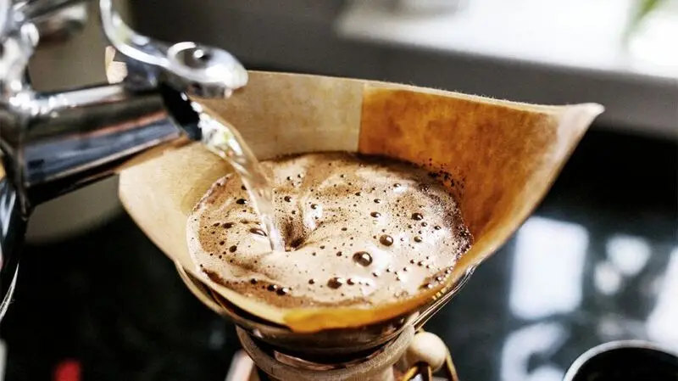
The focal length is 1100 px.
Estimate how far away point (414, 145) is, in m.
0.443
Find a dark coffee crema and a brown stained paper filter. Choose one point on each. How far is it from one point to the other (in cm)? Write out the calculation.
Dark coffee crema: at (332, 233), depth ≈ 40.4 cm
Brown stained paper filter: at (367, 123), depth ≈ 44.7 cm
Difference across the image ≈ 4.5 cm
Depth difference = 44.7 - 40.4 = 4.3 cm
Distance = √(difference across the image² + depth difference²) = √(4.5² + 4.3²) = 6.2 cm
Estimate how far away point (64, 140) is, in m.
0.336
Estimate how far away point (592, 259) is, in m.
0.562
